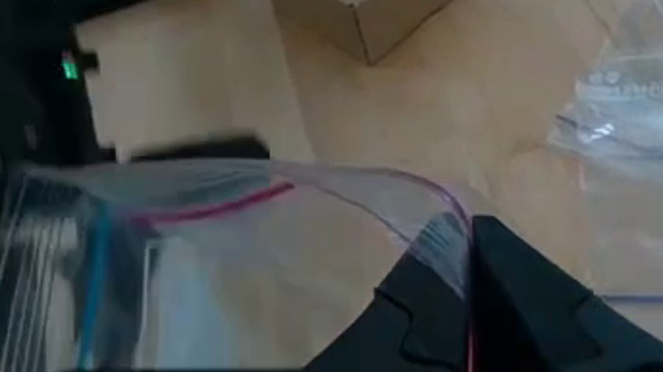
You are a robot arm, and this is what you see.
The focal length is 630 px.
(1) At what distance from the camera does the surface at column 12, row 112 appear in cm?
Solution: 22.3 cm
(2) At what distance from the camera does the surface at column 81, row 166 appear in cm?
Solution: 24.6 cm
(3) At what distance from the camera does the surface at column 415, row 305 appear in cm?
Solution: 7.2 cm
